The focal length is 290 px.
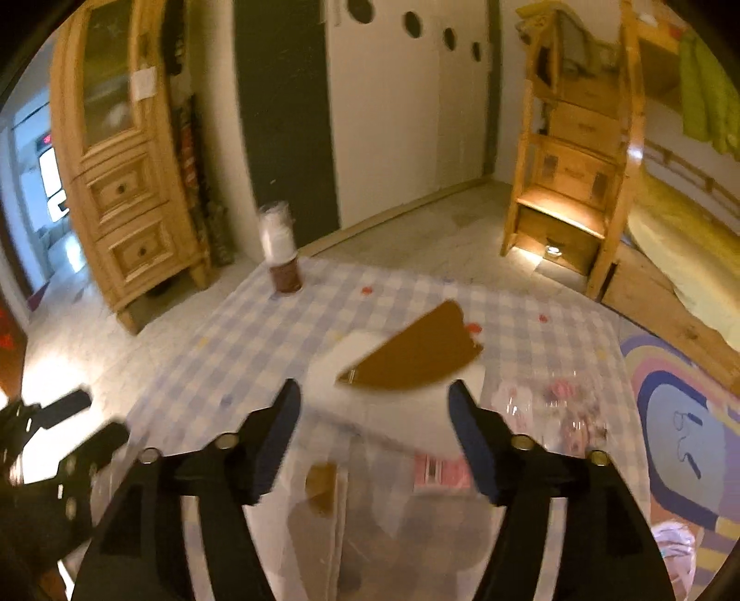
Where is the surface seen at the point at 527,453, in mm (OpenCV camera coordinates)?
(44, 40, 66)

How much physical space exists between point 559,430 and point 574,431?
0.014 metres

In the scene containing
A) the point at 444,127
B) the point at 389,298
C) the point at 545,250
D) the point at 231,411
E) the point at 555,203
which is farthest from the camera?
the point at 444,127

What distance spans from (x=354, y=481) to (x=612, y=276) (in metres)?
1.195

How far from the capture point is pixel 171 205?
2.530ft

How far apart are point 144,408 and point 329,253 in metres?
1.104

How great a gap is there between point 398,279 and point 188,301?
41.45 inches

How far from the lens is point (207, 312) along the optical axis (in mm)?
946

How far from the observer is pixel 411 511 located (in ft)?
0.450

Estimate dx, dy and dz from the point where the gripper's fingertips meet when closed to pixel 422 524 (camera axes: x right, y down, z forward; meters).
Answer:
(0.027, 0.084, 0.001)

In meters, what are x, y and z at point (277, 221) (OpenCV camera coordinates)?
(-0.090, -0.087, 0.248)

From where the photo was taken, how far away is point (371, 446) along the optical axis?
0.171 metres

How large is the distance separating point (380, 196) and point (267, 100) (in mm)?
757

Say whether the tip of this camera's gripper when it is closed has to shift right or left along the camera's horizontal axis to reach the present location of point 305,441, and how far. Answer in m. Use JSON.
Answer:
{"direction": "left", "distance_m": 0.047}

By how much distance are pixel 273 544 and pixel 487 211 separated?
184.4 cm

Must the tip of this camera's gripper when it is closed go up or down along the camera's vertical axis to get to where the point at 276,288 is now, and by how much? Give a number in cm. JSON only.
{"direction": "up", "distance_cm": 6.4}

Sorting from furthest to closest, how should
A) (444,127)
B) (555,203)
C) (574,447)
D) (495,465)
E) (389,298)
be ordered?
(444,127), (555,203), (389,298), (574,447), (495,465)

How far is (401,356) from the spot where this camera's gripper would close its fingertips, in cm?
4.5

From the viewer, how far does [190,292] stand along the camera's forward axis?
1.048 m

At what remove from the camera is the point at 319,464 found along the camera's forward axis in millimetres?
151

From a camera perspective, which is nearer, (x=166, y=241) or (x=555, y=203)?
(x=166, y=241)

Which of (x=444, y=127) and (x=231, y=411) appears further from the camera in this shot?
(x=444, y=127)

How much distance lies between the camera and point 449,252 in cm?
121.3

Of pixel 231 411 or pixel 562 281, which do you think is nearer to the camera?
pixel 231 411

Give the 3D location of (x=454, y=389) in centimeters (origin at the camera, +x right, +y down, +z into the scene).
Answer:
(3.1, 2.9, 10.5)

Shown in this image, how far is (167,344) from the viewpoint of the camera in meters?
0.826

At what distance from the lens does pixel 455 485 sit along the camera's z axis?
14.7cm
